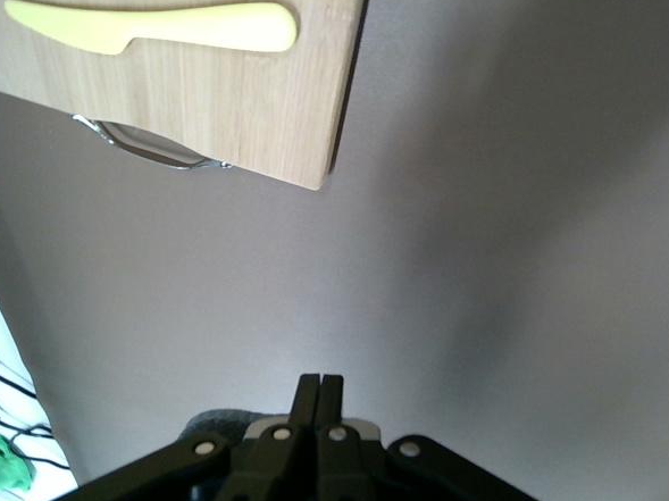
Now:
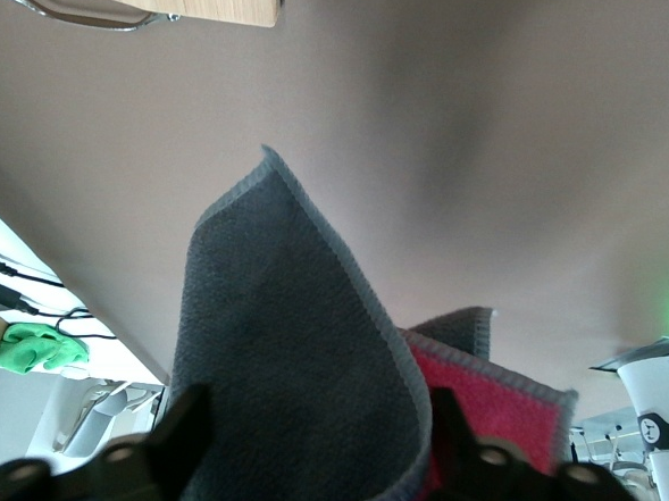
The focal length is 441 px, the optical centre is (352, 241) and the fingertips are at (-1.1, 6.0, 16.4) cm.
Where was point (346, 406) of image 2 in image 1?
out of view
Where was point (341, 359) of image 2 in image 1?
out of view
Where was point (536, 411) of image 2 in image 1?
out of view
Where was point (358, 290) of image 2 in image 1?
out of view
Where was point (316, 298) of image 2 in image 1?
out of view
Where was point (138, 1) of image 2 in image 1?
[197, 147]
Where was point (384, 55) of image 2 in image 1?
[421, 235]
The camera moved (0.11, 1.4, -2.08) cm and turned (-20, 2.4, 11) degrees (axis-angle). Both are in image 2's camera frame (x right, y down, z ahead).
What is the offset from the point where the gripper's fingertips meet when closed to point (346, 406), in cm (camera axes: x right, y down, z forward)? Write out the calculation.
Match in image 1: out of view, so can't triangulate
Depth ≈ 14.5 cm
Right of the camera = (x − centre x) × depth ÷ focal length = (346 − 352) × 14.5 ÷ 441 = -0.2 cm
Down from the camera = (y − centre y) × depth ÷ focal length = (406 − 241) × 14.5 ÷ 441 = 5.4 cm
From the fingertips = (right, down, depth) − fingertips = (-0.2, 5.4, 14.5) − (-1.1, 6.0, 16.4) = (0.9, -0.6, -1.9) cm
If I closed now, would that point be between the fingertips? yes
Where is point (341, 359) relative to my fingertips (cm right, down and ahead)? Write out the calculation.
Match in image 1: out of view, so can't triangulate
Depth ≈ 15.2 cm
Right of the camera = (x − centre x) × depth ÷ focal length = (341 − 352) × 15.2 ÷ 441 = -0.4 cm
Down from the camera = (y − centre y) × depth ÷ focal length = (359 − 241) × 15.2 ÷ 441 = 4.1 cm
From the fingertips = (right, down, depth) − fingertips = (-0.4, 4.1, 15.2) − (-1.1, 6.0, 16.4) = (0.7, -1.9, -1.2) cm
If I closed now, would that point be between the fingertips? no
